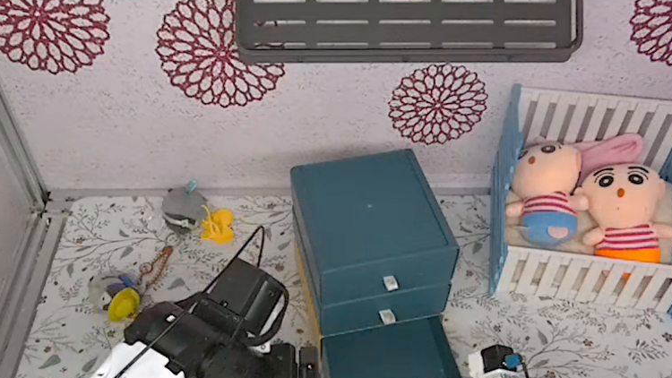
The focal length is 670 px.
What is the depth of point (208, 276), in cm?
112.3
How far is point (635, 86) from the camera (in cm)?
112.5
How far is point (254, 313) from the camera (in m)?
0.644
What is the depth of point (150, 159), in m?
1.216
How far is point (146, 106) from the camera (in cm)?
113.8
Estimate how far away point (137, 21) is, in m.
1.018
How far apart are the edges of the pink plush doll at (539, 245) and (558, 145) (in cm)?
16.6
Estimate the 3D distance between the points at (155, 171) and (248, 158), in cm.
17.7
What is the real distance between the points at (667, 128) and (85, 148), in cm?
100.8
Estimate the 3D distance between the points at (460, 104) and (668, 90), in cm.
34.9
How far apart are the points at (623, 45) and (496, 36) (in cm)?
26.0
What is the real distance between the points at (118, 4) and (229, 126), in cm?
27.2
